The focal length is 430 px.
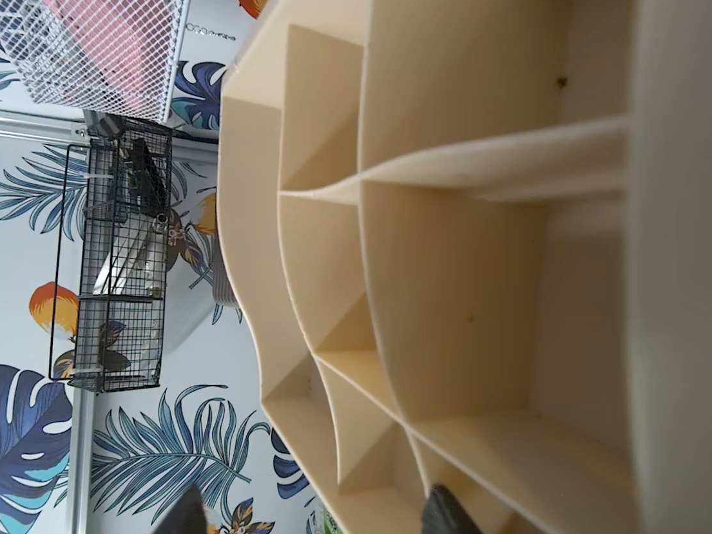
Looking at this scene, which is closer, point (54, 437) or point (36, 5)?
point (36, 5)

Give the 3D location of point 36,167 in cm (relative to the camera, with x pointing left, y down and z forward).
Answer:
(51.5, -14.9, 65.5)

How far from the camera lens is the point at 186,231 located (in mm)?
763

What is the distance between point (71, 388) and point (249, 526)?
383 millimetres

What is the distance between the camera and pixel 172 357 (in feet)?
2.401

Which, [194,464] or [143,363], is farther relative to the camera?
[194,464]

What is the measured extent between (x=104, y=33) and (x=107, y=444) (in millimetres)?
623

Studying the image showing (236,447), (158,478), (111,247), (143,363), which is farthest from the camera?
(236,447)

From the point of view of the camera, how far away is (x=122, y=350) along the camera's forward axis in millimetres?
608

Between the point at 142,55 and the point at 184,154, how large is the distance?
0.512 meters

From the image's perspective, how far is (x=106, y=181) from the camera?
674 mm

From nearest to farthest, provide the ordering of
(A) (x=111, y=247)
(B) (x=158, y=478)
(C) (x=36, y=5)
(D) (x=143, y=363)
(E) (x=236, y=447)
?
(C) (x=36, y=5)
(A) (x=111, y=247)
(D) (x=143, y=363)
(B) (x=158, y=478)
(E) (x=236, y=447)

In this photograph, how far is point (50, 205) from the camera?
659mm

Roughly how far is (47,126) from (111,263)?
0.904 feet

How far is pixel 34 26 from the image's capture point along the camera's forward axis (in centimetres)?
28.1

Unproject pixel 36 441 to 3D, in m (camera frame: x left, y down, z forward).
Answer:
(0.489, 0.249, 0.621)

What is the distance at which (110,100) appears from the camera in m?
0.347

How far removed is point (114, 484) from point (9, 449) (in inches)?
6.31

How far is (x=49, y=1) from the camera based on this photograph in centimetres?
26.6

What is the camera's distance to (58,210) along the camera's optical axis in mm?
663

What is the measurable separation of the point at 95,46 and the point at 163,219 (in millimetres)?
366

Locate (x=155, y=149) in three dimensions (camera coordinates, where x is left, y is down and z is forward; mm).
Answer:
(316, -171, 654)

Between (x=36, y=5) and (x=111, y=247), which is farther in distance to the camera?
(x=111, y=247)
